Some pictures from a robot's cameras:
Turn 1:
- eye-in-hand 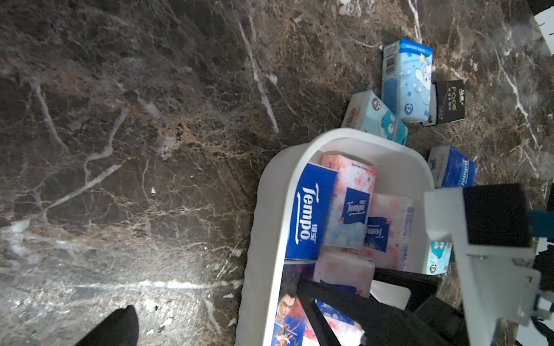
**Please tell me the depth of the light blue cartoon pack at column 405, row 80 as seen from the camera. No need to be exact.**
Roughly 258 mm.

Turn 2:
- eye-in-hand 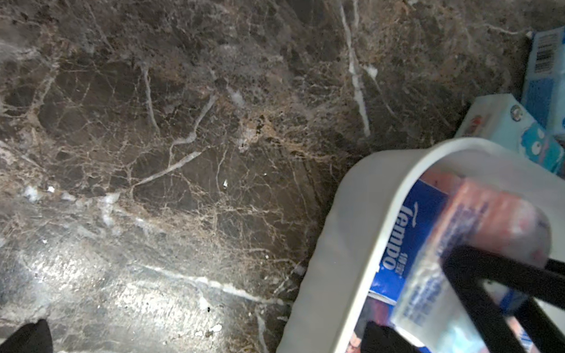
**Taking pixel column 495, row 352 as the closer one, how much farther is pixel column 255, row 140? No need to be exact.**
About 54 mm.

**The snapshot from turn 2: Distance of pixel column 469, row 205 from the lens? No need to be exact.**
Depth: 180 mm.

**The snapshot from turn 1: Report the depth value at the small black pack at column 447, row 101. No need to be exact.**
I'd estimate 307 mm.

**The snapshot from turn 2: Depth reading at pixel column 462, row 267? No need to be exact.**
About 175 mm from the camera.

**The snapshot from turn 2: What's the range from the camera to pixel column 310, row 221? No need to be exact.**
225 mm, roughly.

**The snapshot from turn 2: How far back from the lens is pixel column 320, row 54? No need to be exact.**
212 mm.

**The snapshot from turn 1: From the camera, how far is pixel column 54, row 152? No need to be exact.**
137 mm from the camera.

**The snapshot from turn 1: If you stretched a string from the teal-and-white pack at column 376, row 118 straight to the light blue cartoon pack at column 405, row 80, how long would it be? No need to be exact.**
Somewhere around 63 mm.

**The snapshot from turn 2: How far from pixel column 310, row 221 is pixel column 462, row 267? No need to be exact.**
Looks like 85 mm.

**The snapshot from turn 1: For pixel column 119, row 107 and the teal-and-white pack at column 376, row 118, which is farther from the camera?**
The teal-and-white pack at column 376, row 118 is deeper.

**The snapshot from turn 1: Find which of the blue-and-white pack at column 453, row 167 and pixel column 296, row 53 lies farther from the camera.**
Farther: the blue-and-white pack at column 453, row 167

